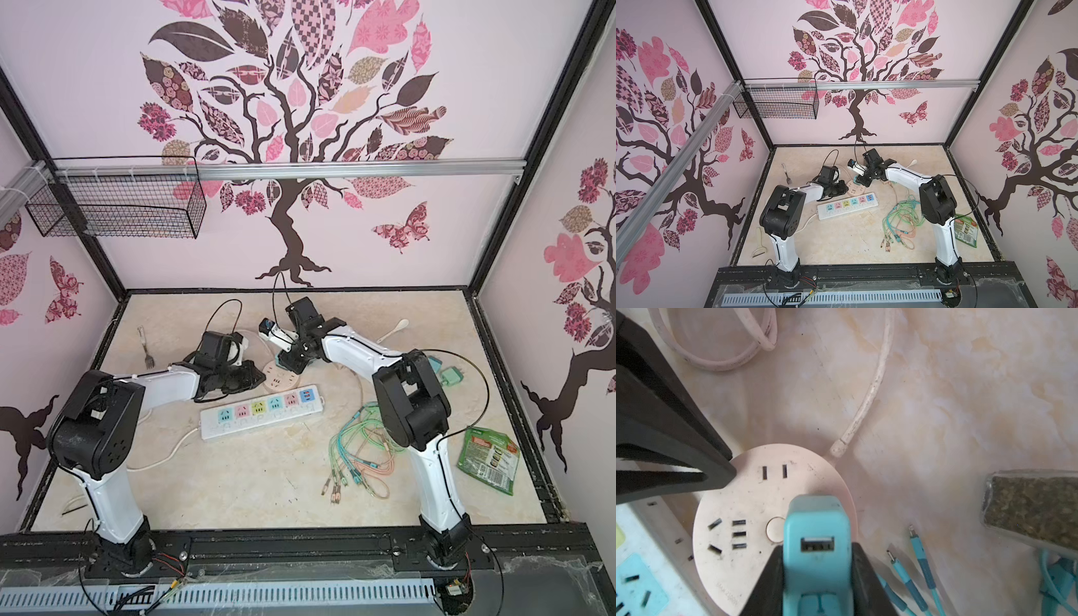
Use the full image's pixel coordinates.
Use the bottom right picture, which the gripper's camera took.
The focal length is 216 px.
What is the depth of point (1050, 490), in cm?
12.8
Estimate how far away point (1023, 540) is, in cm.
14.0
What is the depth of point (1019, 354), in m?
0.195
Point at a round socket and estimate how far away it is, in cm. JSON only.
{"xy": [747, 503], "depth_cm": 13.4}
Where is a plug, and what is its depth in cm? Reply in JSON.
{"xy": [818, 526], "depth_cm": 8.1}
